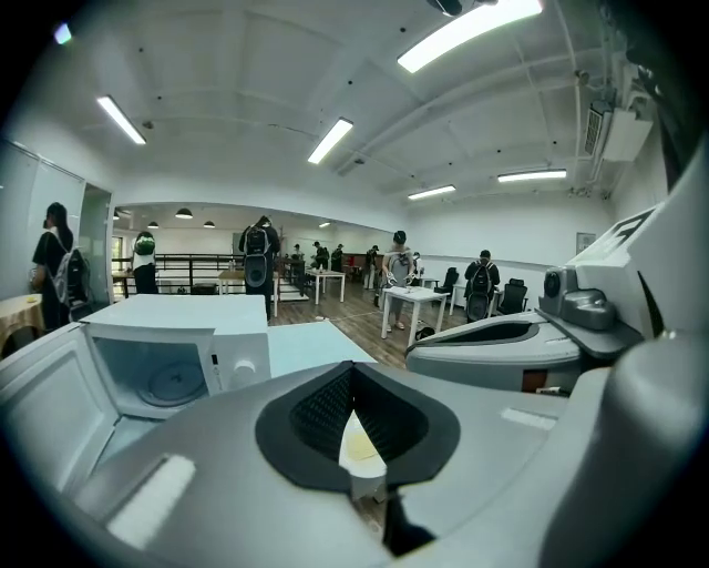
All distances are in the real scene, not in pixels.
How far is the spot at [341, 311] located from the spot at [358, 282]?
Around 3.13 metres.
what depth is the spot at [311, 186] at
Around 3.76 metres.
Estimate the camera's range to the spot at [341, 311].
Around 3.55 metres.
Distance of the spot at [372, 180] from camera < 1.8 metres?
No.
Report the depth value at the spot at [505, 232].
Around 3.18 metres.
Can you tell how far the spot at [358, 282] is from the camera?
Around 6.60 metres.
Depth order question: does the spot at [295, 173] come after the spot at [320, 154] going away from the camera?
Yes.
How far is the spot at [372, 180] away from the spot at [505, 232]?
Around 3.78 metres.
